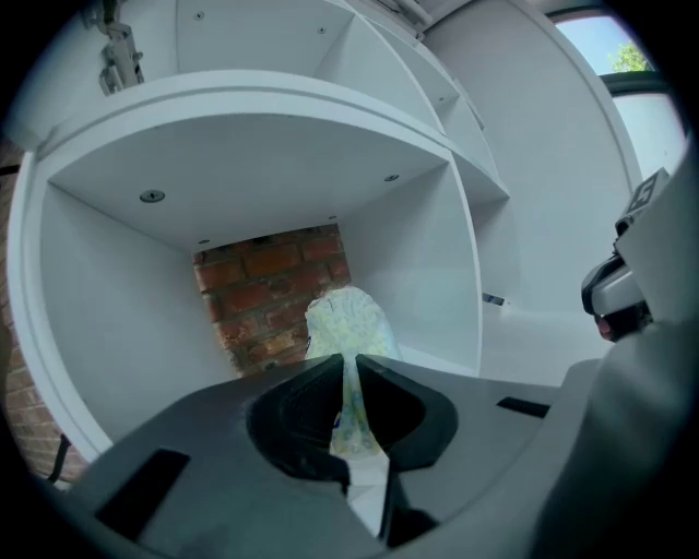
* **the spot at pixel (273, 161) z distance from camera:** 79 mm
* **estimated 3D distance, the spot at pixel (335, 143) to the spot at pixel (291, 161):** 29 mm
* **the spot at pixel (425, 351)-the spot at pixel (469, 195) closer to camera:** The spot at pixel (425, 351)
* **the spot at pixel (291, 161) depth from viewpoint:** 84 mm
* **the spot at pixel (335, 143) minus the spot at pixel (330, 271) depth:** -321 mm
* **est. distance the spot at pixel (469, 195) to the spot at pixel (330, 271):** 452 mm
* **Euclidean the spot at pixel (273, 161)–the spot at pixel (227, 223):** 106 mm
